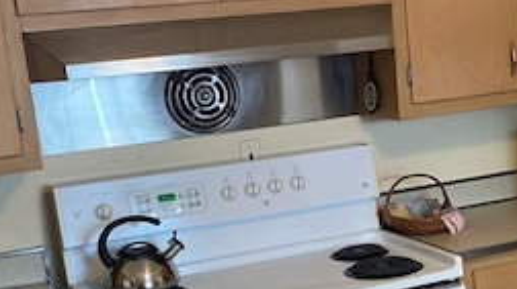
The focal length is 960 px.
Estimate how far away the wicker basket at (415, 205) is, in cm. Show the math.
Opposite edges: (377, 214), (461, 214)
True size ≈ 28.0 cm
Size in the image = 461 - 377 = 84 px
Depth = focal length × true size / size in the image = 960 × 28.0 / 84 = 320.0 cm
